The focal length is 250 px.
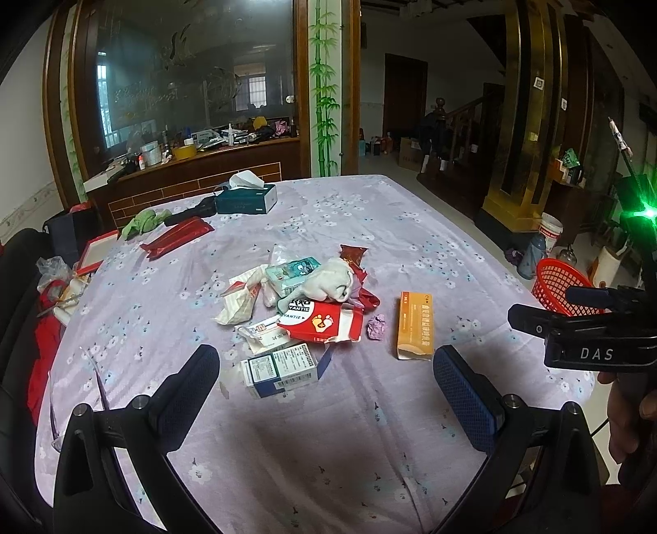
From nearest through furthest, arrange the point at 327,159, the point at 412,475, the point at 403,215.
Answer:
the point at 412,475 < the point at 403,215 < the point at 327,159

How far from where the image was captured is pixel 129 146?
0.938m

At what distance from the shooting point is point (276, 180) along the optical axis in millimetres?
1176

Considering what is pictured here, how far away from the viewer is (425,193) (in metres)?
2.804

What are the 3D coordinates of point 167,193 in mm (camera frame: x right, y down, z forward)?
(-777, -390, 1010)

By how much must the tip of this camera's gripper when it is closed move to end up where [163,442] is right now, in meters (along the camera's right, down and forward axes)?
(-0.052, 0.019, -0.077)

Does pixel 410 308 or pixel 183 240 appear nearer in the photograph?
pixel 410 308

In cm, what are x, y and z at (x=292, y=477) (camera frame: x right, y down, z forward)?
(-3.3, 19.5, 18.2)

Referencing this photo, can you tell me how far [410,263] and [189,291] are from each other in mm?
395

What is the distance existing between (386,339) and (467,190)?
9.372 ft

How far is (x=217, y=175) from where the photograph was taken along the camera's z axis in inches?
41.09

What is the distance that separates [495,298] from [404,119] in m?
5.077

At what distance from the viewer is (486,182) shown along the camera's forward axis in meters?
2.306

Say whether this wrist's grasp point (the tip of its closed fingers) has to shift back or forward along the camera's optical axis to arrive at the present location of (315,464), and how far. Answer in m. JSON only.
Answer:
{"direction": "forward", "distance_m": 0.063}

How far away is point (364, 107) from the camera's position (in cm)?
401.6

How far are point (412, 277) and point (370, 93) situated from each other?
4.896 m

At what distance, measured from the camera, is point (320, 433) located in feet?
0.725

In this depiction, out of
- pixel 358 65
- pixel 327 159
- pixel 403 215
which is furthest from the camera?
pixel 327 159

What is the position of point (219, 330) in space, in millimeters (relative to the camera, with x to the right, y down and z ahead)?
(-152, 81, 329)

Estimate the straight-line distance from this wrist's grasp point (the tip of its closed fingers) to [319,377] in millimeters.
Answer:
167

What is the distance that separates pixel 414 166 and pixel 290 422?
3.946 m

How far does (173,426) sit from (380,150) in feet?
16.134

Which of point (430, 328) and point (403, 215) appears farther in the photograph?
point (403, 215)

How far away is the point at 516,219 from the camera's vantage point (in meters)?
1.660

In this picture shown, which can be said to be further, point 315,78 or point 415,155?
point 415,155

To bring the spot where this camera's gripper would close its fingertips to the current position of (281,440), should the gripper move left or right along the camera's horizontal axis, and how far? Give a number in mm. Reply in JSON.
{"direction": "left", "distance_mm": 47}

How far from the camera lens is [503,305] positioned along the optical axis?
34.6 centimetres
